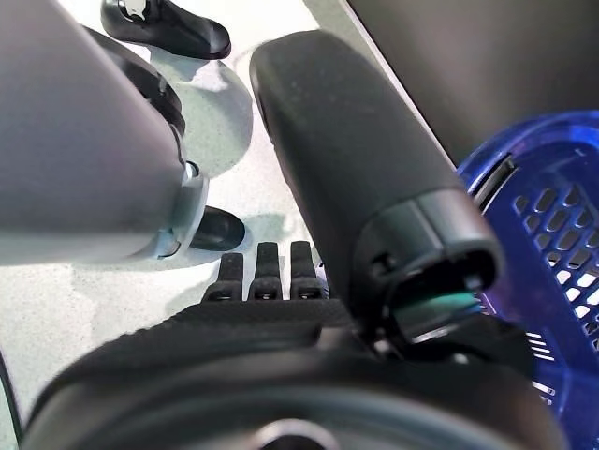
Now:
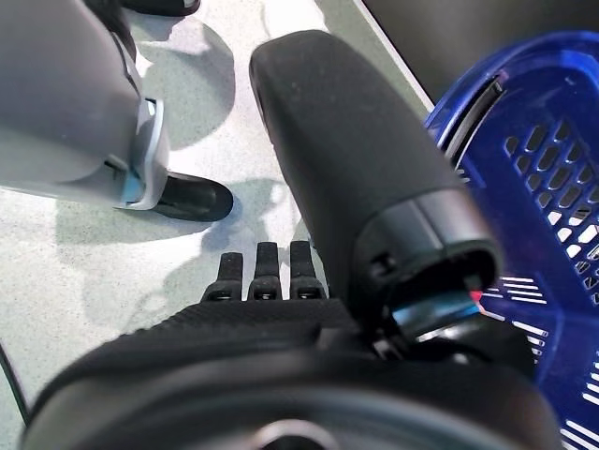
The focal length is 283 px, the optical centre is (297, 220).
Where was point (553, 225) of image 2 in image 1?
[562, 284]
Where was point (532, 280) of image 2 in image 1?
[539, 336]
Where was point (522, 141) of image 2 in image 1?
[532, 201]
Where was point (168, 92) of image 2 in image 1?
[192, 126]
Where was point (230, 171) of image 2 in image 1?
[244, 203]
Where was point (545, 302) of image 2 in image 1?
[552, 359]
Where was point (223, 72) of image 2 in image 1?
[245, 111]
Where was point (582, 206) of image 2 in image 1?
[591, 270]
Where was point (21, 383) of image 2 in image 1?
[19, 403]
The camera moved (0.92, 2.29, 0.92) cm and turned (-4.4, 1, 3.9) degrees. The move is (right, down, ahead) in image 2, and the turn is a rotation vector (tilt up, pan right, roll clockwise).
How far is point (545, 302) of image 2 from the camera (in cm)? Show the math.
Same point in image 1: (552, 359)
Lens distortion: small
Without the rotation = (552, 359) rotated by (4.4, -1, -3.9) degrees = (543, 315)
Parallax in y = 315 - 302 = 13 px
Pixels from centre = 315 - 220 = 95 px
Depth = (focal length · move down - pixels from centre · move ahead) / parallax = (283 · 2.29 - 95 · 0.92) / 13 = (648.07 - 87.4) / 13 = 560.67 / 13 = 43.1 cm
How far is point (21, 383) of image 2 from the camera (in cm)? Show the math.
Same point in image 1: (19, 403)
Lens distortion: too large to triangulate
Depth by eye ≈ 38.3 cm
